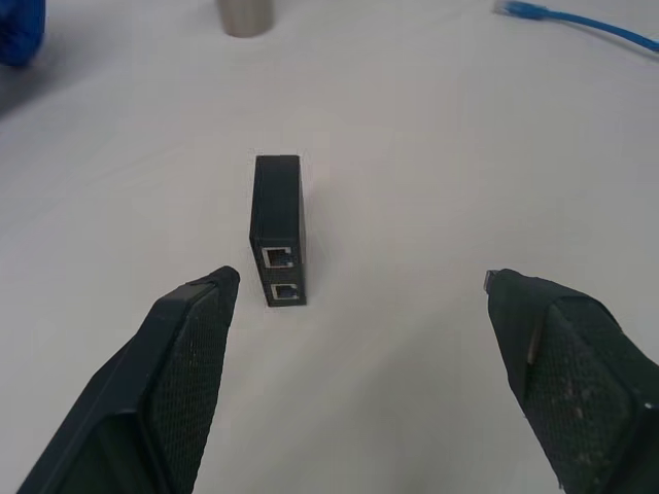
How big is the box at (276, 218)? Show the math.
True span ≈ 6.8 cm
Opposite edges: (274, 156), (279, 306)
Span in the image = sqrt((279 - 274)^2 + (306 - 156)^2) = 150 px
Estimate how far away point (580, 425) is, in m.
0.065
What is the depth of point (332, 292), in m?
0.192
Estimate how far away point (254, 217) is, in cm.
16.2
